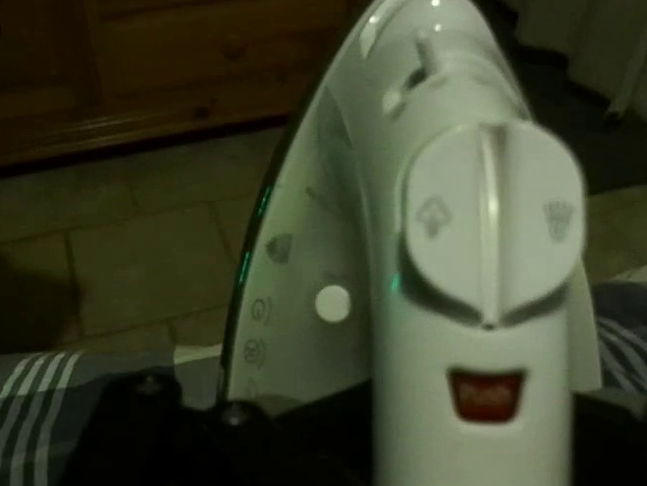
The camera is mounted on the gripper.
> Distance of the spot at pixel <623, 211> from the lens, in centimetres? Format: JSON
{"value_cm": 149.7}
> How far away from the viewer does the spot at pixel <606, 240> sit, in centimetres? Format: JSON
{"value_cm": 143.6}
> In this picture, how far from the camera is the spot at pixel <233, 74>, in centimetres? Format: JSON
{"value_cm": 162.7}
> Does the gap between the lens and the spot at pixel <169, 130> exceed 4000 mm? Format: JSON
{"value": false}
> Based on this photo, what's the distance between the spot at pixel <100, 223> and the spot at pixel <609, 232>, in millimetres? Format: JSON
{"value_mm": 1022}
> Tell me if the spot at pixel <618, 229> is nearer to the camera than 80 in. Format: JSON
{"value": true}
